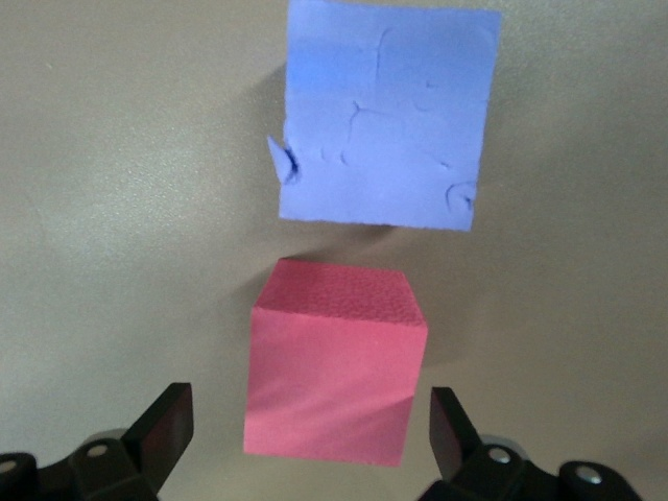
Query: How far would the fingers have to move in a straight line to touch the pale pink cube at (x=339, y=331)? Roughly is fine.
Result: 5 cm
